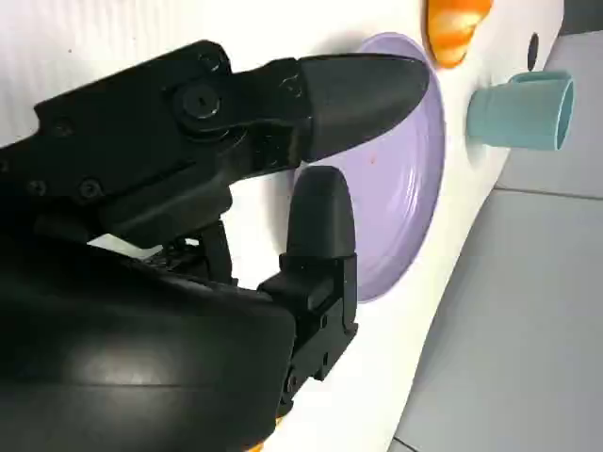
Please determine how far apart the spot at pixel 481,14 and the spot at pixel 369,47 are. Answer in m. 0.129 m.
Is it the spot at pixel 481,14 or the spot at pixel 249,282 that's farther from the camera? The spot at pixel 481,14.
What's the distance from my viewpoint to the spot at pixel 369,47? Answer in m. 0.236 m.
